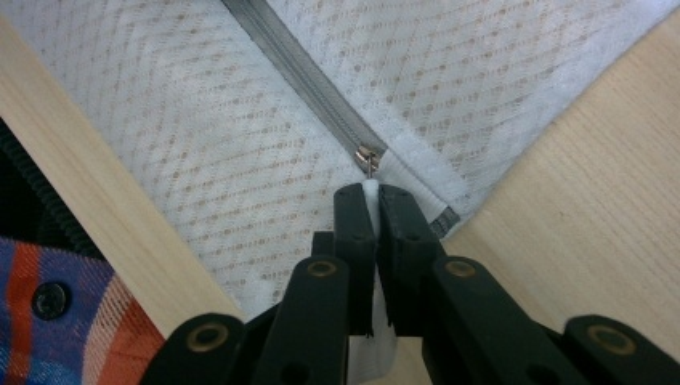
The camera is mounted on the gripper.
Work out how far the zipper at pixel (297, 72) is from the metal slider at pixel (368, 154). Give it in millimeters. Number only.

38

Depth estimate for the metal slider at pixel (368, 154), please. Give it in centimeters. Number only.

11.7

